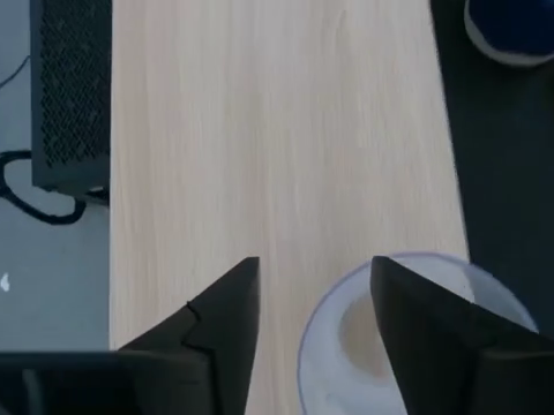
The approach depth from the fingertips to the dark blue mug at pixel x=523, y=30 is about 244 mm.
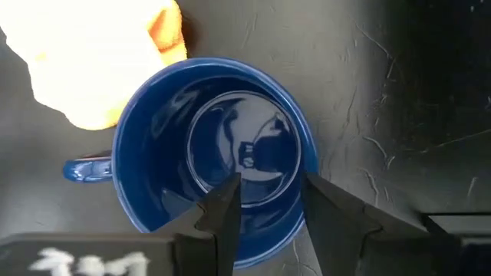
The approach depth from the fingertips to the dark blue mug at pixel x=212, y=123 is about 82 mm.
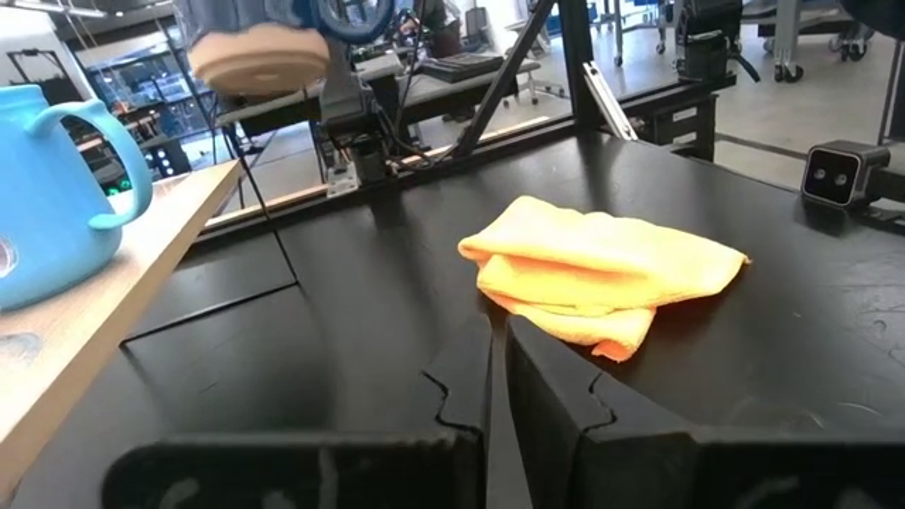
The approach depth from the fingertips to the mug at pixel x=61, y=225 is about 108 mm.
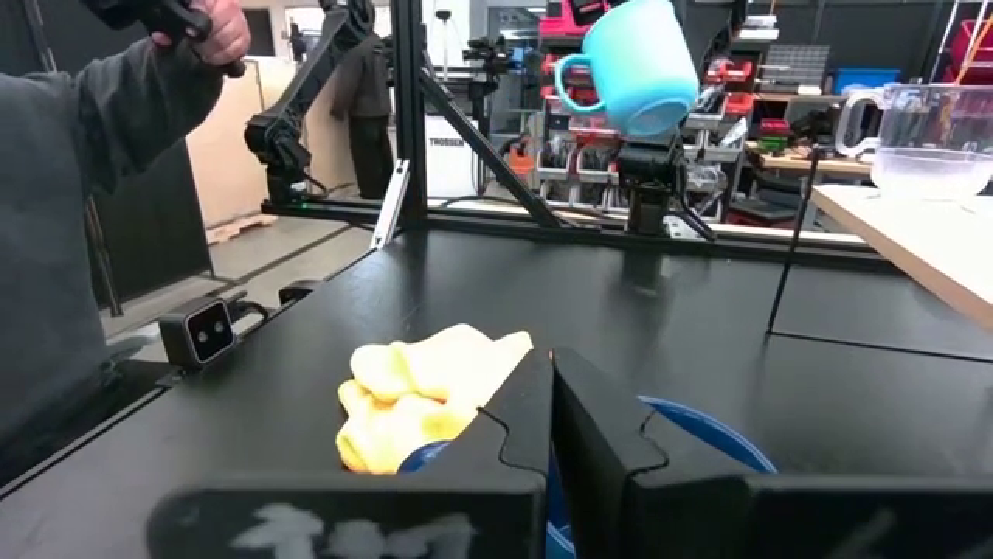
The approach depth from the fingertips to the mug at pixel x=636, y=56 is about 366 mm.
